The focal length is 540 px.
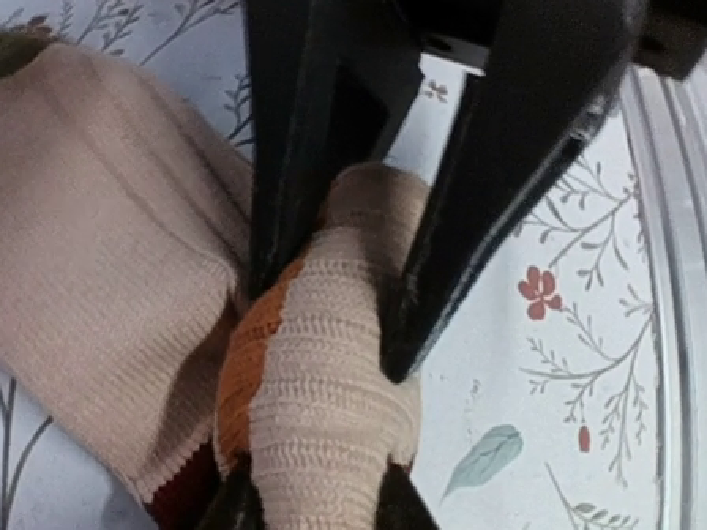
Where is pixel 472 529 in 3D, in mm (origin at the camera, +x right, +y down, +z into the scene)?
(32, 70, 129)

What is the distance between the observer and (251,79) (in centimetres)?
9.3

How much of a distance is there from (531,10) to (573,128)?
1.9 cm

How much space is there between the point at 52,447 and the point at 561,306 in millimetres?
152

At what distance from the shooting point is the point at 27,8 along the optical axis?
14.1 cm

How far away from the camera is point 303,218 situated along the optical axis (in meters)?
0.10

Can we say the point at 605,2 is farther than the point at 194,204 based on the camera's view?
No

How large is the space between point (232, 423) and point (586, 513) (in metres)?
0.12

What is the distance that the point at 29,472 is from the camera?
9.8 centimetres

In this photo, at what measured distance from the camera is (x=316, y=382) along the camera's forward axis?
3.38 inches

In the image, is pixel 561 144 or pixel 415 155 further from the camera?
pixel 415 155

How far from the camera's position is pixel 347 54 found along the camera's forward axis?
0.10m

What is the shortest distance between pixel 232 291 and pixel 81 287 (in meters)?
0.03

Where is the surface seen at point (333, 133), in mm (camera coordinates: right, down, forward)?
(-4, -26, 104)

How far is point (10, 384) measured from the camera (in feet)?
0.34

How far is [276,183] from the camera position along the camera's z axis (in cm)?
9.7

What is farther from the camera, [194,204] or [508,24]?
[194,204]
